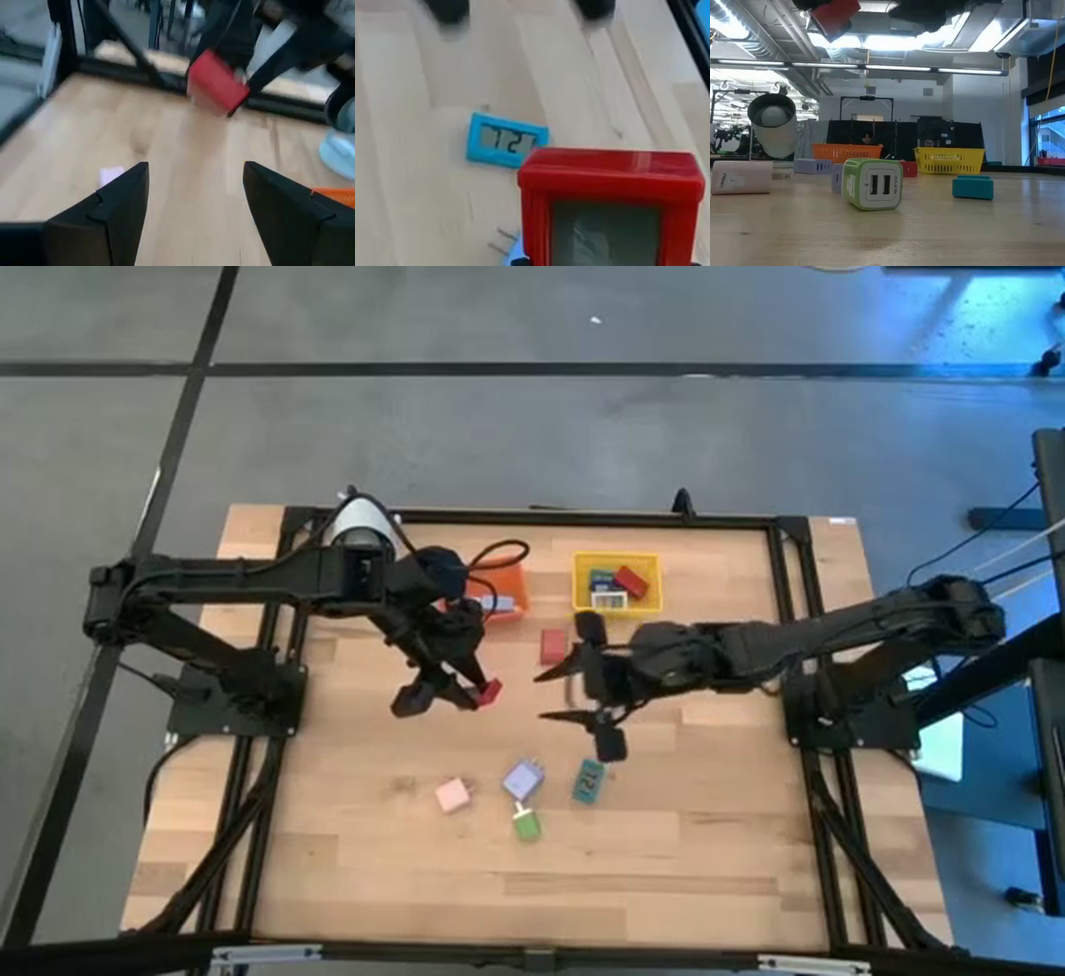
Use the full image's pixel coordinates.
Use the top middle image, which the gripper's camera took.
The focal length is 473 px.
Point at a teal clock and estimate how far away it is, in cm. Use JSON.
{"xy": [505, 138], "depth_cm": 37.4}
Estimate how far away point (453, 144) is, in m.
0.372
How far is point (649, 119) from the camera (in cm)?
44.6
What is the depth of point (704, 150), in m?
0.451
